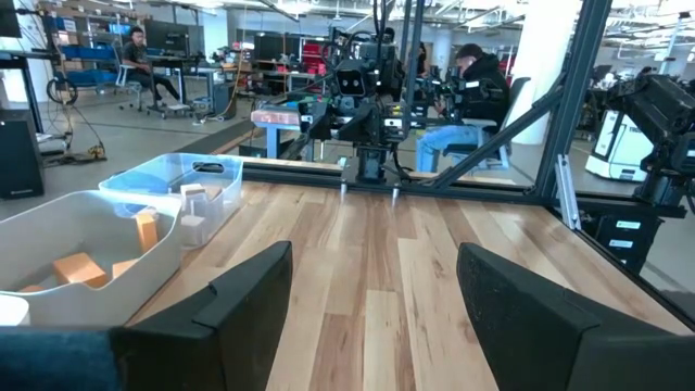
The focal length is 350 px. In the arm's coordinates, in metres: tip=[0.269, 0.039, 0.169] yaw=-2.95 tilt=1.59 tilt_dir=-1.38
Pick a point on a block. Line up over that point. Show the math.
Block: at (76, 269)
Spot straight below the gripper: below the image
Gap right in the image ≈ -0.284 m
Gap up in the image ≈ 0.215 m
Image right, in the arm's axes = (cos(yaw), sin(yaw)) = (cos(-2.95), sin(-2.95)) = (-0.982, -0.190)
Image up, in the arm's axes = (-sin(yaw), cos(yaw)) = (0.190, -0.982)
Move = gap right * image right + gap up * image up = -0.284 * (-0.982, -0.190) + 0.215 * (0.190, -0.982) = (0.320, -0.157) m
Target = tip + move = (0.269, 0.039) + (0.320, -0.157) = (0.589, -0.118) m
Distance to move = sqrt(0.320^2 + (-0.157)^2) = 0.356 m
Lined up before moving (within 0.02 m)? 0.356 >= 0.02, so no
